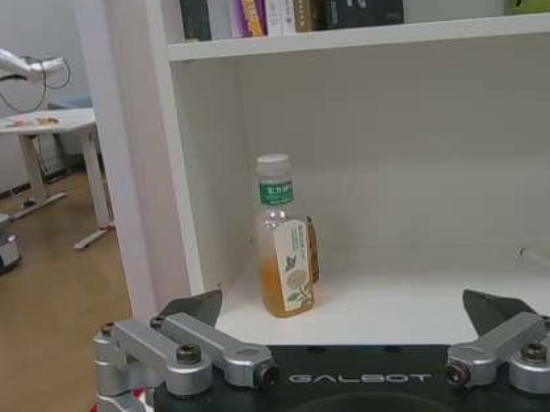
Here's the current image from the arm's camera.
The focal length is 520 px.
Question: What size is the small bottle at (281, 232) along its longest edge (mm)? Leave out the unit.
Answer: 198

